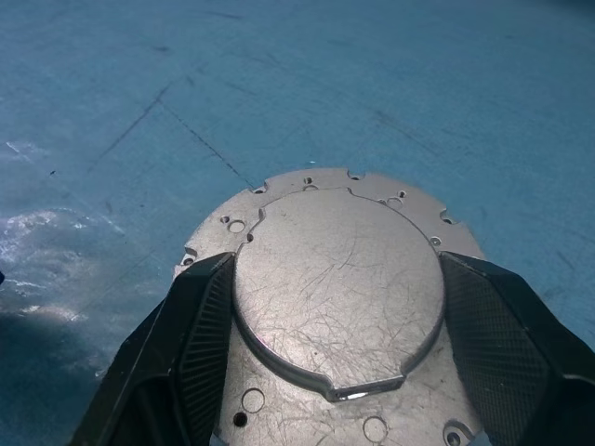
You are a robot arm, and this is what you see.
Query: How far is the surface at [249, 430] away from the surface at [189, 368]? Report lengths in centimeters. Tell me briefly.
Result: About 2.4 cm apart.
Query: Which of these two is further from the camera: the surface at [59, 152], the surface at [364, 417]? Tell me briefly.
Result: Probably the surface at [59, 152].
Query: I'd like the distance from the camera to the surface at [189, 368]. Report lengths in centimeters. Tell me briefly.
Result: Around 6.4 cm.
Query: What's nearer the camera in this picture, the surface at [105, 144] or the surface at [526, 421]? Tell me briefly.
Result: The surface at [526, 421] is the nearer one.
